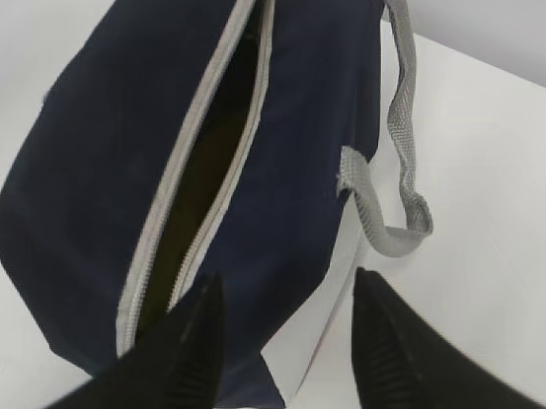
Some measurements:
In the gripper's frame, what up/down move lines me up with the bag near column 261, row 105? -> The TCP, moving up or down in the tool frame to center on the bag near column 261, row 105, needs to go 0.024 metres up.
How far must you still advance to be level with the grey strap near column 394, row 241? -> Roughly 0.107 metres ahead of the tips.
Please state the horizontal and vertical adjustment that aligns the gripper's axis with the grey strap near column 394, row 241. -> Move 0.054 metres to the right and 0.042 metres down.
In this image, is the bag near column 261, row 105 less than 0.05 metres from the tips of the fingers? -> Nope.
